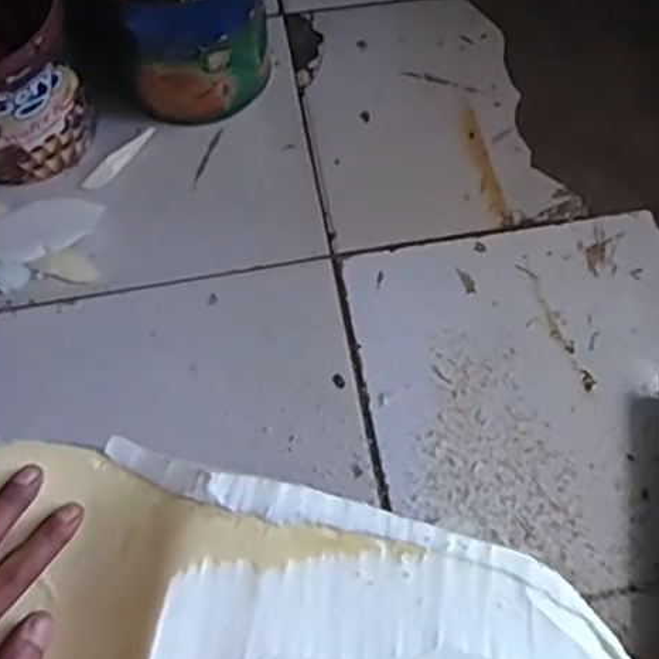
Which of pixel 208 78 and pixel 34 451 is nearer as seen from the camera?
pixel 34 451

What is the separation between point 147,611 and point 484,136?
0.50 m

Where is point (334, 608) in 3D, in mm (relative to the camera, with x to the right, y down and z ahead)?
(4, 146, 454)

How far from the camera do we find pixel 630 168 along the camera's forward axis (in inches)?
28.21

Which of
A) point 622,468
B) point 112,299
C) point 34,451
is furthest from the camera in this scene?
point 112,299

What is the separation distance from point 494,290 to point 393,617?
30.5 cm

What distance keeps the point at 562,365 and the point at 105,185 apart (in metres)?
0.43

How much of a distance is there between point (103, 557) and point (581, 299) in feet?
1.37

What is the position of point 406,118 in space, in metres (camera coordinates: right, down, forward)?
(0.076, -0.208, 0.746)

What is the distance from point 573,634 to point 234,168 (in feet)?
1.54

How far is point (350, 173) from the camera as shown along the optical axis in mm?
720

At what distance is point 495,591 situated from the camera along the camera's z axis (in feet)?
1.49

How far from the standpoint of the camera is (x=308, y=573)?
1.520 ft

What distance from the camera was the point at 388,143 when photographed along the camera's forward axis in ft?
2.40

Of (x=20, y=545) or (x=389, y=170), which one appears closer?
(x=20, y=545)

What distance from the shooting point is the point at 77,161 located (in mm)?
725

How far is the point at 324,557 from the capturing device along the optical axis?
1.533ft

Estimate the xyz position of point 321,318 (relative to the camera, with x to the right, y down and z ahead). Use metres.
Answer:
(-0.005, -0.012, 0.660)

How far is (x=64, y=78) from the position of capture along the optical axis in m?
0.65

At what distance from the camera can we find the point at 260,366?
649 mm

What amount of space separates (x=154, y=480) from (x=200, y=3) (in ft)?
1.23

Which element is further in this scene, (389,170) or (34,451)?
(389,170)

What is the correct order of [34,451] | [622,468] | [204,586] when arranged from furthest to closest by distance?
[622,468] → [34,451] → [204,586]
